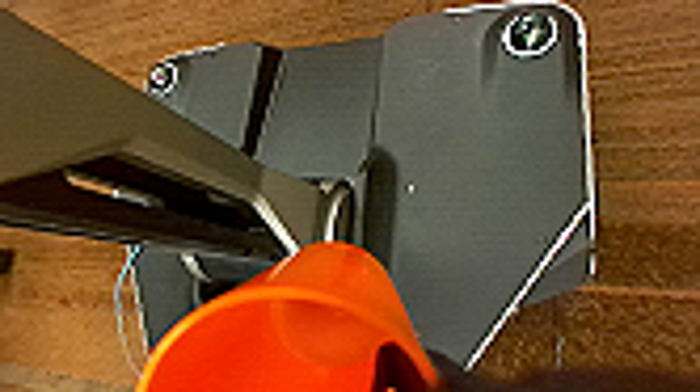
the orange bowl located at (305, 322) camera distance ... 17 cm
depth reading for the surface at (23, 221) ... 18 cm
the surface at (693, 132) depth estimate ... 52 cm
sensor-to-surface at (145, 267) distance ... 55 cm
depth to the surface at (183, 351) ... 13 cm
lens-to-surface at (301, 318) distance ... 17 cm
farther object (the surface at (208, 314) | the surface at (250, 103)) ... The surface at (250, 103)
